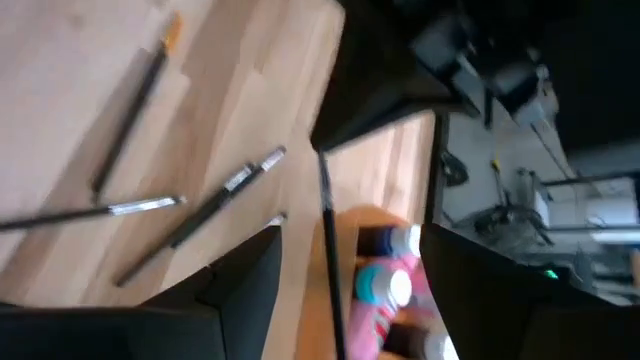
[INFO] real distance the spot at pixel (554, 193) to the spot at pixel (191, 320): 3964 mm
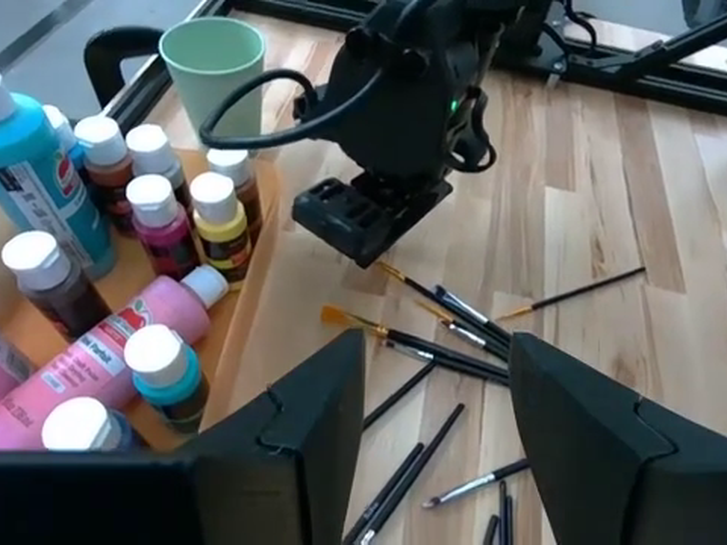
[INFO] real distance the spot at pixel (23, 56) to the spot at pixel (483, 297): 2216 mm
